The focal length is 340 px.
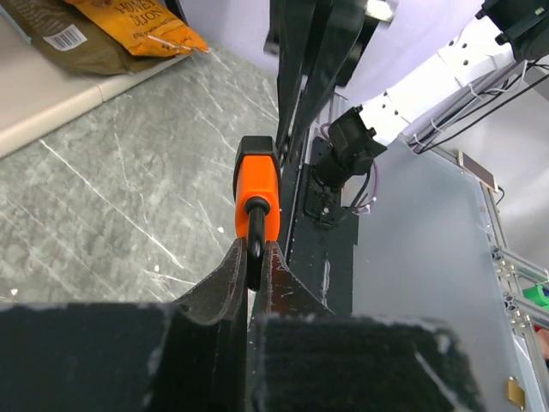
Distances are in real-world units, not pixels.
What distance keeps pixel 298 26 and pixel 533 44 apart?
0.342m

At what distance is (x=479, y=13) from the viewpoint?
0.412 meters

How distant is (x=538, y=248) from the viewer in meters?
1.225

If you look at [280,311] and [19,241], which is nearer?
[280,311]

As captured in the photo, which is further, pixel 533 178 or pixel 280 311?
pixel 533 178

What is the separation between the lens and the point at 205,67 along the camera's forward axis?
65.3cm

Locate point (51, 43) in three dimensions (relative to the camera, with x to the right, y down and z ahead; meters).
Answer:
(-0.306, -0.228, 0.459)

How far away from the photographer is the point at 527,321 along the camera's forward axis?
2.243 feet

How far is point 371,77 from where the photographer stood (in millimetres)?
770

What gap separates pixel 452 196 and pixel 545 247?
70.6cm

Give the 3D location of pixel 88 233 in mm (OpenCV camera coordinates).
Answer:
(-221, 30, 399)

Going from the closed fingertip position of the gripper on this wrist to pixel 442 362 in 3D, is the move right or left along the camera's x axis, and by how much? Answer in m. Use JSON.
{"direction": "right", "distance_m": 0.022}

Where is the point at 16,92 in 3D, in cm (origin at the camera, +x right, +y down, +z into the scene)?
(-32.6, -14.7, 42.2)

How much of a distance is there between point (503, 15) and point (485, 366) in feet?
1.791

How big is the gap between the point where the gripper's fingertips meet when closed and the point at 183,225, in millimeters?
332

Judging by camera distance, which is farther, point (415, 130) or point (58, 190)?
point (415, 130)

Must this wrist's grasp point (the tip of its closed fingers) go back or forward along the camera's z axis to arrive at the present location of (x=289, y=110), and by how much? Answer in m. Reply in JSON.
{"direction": "forward", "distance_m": 0.104}

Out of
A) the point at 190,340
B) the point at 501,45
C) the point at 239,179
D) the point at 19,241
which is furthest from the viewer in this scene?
the point at 501,45

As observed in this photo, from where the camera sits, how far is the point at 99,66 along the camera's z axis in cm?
47.6

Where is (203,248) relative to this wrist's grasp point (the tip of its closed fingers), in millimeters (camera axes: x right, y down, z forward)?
(-89, 37, 308)

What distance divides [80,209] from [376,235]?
1.571ft

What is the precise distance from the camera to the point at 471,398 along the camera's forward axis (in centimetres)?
3.1

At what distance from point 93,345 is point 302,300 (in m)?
0.056

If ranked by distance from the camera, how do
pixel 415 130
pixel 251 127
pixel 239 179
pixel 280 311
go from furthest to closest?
pixel 415 130
pixel 251 127
pixel 239 179
pixel 280 311

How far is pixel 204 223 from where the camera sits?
1.565 feet

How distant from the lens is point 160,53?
52.4cm

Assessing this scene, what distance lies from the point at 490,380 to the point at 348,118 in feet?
1.654
